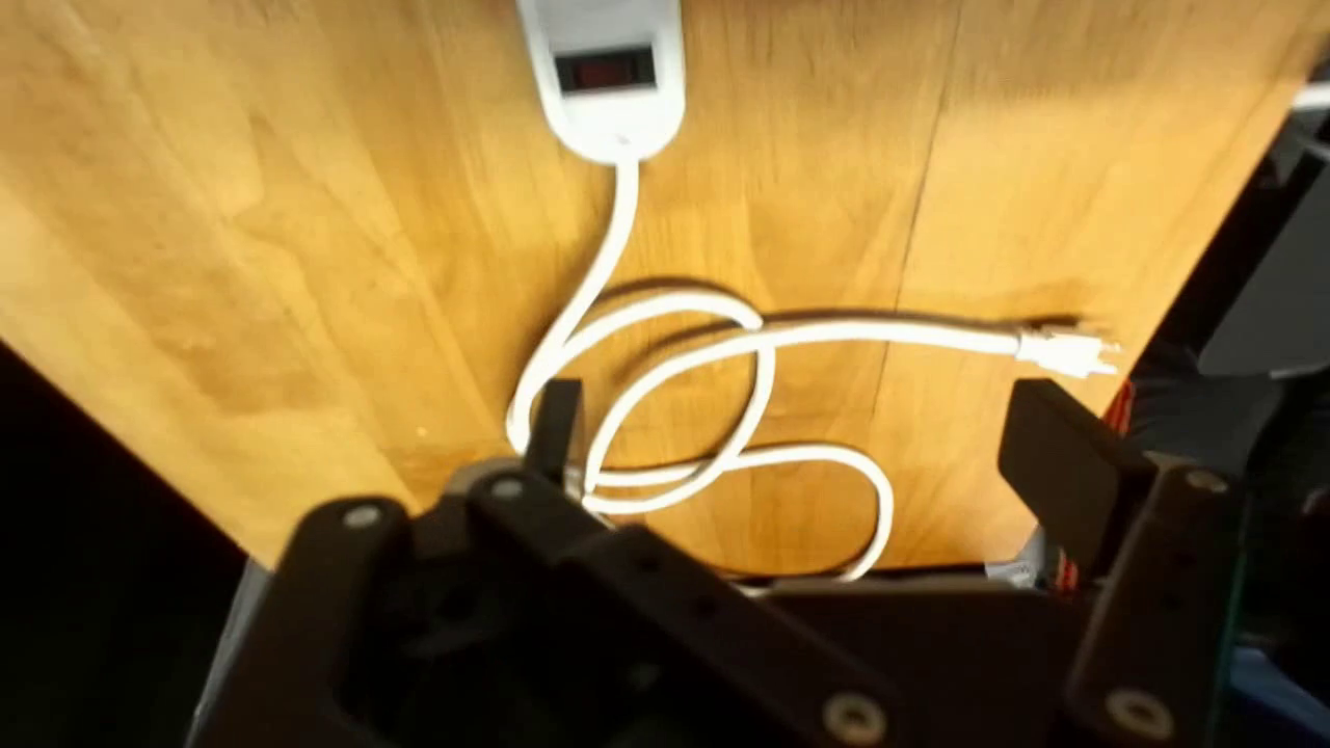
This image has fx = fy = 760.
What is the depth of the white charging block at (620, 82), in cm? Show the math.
Real size ≈ 5.0 cm
Endpoints: (536, 82), (684, 82)
Apparent size = 684 - 536 = 148 px
Depth = focal length * real size / apparent size = 760 * 5.0 / 148 = 25.7 cm
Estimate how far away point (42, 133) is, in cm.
29.7
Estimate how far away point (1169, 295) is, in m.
0.394
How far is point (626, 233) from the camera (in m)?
0.325
